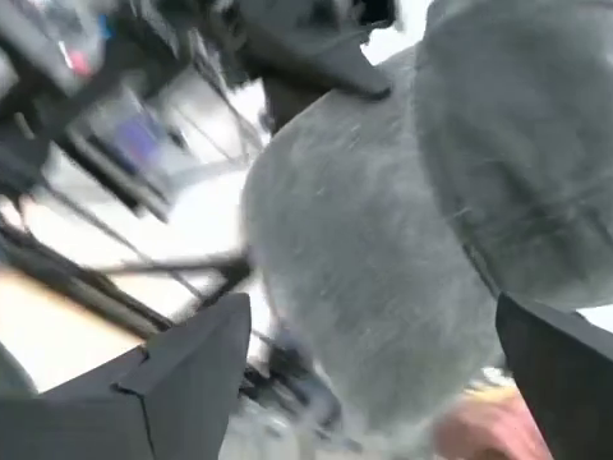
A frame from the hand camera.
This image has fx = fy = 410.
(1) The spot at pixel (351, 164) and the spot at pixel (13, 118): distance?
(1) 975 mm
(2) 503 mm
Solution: (1)
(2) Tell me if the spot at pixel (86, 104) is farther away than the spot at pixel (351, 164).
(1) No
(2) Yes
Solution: (2)
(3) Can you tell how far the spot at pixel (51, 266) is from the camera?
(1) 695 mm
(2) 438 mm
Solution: (1)
